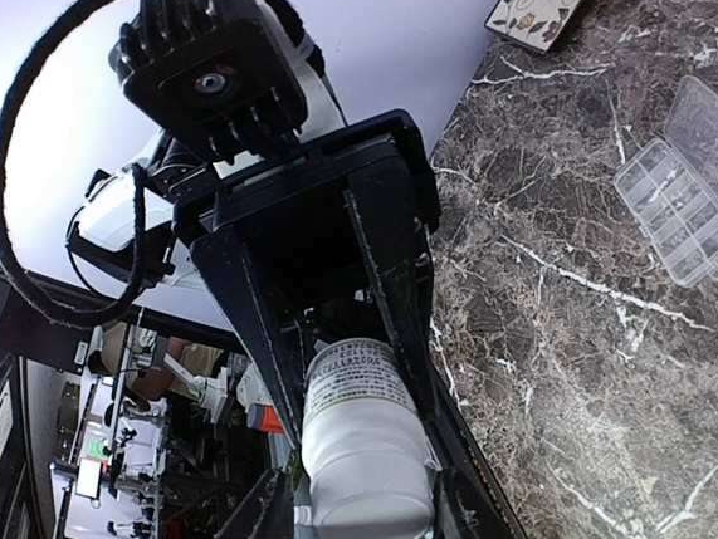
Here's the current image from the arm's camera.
Prompt: Tell me by how much the surface at (669, 160) is farther from the camera than the surface at (274, 44).
Response: 21.8 centimeters.

Prompt: Tell me by how much the surface at (113, 21) is farther from the camera than the surface at (101, 174).
Response: 10.5 centimeters.

Prompt: Tell me by how much the surface at (226, 341) is farther from the camera than the surface at (462, 15).
Response: 19.7 centimeters.

Prompt: Could you estimate how far the surface at (533, 452) is from the camera?
Response: 35.6 centimeters.

Prompt: how far is it the surface at (101, 174) to the surface at (274, 44)
Response: 41.6 centimeters.

